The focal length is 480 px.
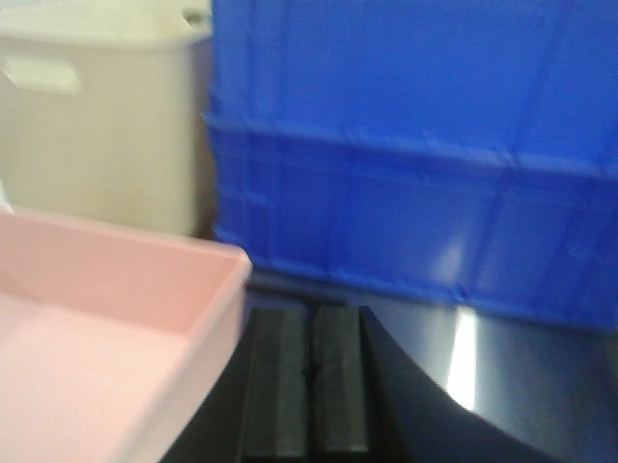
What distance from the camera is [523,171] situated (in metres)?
0.392

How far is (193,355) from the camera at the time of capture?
0.953 feet

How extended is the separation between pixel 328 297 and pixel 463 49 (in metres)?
0.260

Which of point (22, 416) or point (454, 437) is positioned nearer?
point (454, 437)

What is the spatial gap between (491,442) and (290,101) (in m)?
0.376

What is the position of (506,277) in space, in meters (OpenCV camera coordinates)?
(0.186, 0.058, 0.451)

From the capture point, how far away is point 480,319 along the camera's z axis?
0.467 m

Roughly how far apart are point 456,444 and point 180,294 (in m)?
0.355

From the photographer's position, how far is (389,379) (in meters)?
0.082

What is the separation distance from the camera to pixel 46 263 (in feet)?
1.361

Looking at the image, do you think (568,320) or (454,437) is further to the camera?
(568,320)

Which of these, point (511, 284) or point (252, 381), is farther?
point (511, 284)

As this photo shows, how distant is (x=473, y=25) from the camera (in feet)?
1.150

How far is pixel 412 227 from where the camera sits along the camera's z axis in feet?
1.471

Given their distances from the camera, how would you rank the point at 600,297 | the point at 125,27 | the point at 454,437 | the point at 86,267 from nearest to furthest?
the point at 454,437 → the point at 86,267 → the point at 600,297 → the point at 125,27

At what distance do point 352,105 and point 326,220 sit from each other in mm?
119

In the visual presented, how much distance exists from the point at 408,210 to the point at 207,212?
246 millimetres

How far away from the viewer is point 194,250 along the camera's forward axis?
14.60 inches

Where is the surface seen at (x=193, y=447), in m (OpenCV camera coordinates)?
(-0.016, 0.032, 0.067)

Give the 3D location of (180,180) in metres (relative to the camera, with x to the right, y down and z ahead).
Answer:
(-0.131, -0.035, 0.489)

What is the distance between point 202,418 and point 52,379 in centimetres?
36.1

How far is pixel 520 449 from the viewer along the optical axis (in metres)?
0.064

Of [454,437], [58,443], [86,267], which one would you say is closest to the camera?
[454,437]
